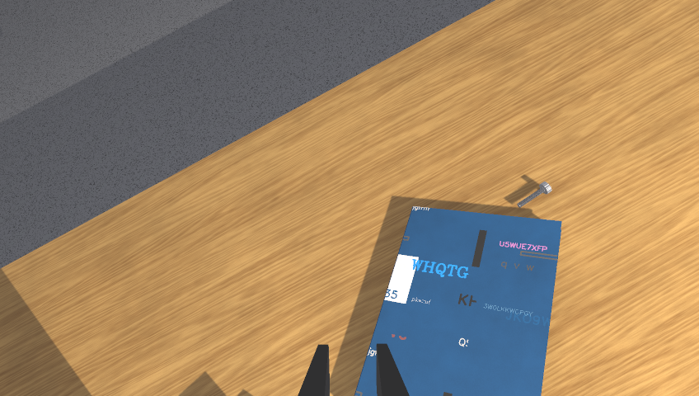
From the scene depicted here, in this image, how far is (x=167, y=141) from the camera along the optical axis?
176.8cm

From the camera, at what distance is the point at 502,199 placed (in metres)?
0.517

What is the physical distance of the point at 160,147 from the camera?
1761 mm

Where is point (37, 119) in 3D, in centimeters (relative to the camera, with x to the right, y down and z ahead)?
(-130.4, -32.9, 213.1)

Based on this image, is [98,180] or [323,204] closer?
[323,204]

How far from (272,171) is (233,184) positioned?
0.175ft

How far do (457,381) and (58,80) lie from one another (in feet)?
7.966

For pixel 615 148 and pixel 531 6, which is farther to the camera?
pixel 531 6

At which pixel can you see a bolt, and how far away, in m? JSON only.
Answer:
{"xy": [542, 189], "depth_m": 0.500}

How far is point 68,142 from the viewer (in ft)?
6.405

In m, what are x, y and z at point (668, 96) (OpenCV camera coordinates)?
(0.332, -0.105, 0.532)

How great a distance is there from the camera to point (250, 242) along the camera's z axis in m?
0.581

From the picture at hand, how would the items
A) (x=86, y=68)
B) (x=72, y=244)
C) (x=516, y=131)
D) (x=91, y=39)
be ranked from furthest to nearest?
1. (x=91, y=39)
2. (x=86, y=68)
3. (x=72, y=244)
4. (x=516, y=131)

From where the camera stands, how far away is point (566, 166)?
518 mm

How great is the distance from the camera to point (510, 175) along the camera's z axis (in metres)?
0.531

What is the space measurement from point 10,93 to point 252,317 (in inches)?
95.18

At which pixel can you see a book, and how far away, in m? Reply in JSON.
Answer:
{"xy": [468, 305], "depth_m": 0.444}

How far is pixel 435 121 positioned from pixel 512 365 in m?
0.304

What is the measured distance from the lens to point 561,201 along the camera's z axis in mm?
495
